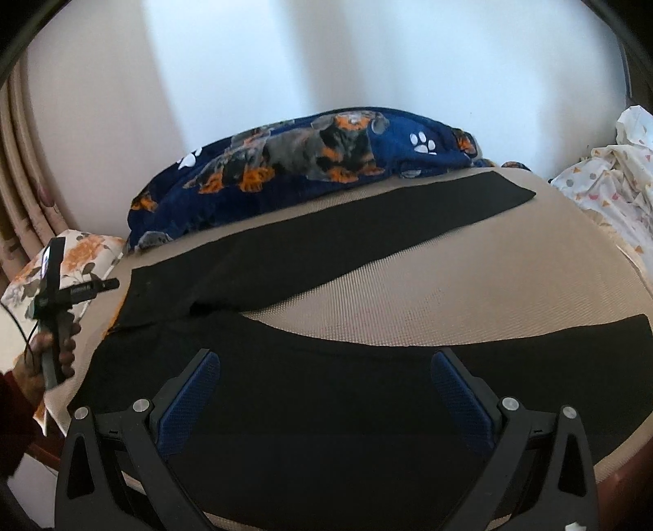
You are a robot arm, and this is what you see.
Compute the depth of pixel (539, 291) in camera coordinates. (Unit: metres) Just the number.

0.222

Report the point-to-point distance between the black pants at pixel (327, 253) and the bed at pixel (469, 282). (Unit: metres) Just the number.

0.195

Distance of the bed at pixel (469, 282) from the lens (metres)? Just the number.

0.262

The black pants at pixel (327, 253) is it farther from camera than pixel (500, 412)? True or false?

True

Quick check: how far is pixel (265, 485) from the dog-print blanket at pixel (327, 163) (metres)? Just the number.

0.489

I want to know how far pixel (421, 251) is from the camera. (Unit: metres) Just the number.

0.318

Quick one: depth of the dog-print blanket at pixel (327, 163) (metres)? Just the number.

0.446

